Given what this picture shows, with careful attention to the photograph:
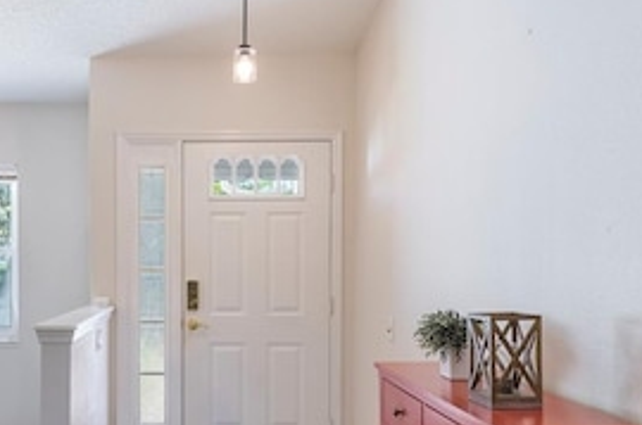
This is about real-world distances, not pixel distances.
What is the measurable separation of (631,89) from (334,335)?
8.41 feet

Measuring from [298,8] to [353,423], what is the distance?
2423 mm

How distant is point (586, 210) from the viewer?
1750 millimetres

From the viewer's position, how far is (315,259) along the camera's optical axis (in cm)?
391

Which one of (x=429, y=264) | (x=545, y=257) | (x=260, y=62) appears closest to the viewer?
(x=545, y=257)

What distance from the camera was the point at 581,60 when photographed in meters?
1.80

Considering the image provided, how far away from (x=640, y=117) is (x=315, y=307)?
2.55 meters

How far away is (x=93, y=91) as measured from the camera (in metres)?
3.73

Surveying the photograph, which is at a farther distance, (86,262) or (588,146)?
(86,262)

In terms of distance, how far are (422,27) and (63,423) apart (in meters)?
2.26

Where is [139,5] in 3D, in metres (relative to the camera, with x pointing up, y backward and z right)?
(1.09, -3.31, -0.99)

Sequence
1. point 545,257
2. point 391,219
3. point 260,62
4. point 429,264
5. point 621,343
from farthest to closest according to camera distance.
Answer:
point 260,62
point 391,219
point 429,264
point 545,257
point 621,343

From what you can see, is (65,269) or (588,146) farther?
(65,269)

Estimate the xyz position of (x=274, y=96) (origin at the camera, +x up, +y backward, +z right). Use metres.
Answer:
(0.70, -3.96, -0.33)

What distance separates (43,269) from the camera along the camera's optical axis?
4158 mm

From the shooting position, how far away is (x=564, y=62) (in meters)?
1.87

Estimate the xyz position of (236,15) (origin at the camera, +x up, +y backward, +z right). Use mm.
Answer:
(1067, -3524, -502)

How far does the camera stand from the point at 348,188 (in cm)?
396

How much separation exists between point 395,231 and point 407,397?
134 centimetres

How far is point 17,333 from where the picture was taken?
4081 millimetres

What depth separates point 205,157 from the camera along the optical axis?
383 centimetres

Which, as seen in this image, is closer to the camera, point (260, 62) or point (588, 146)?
point (588, 146)

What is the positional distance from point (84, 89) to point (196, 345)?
1.91m
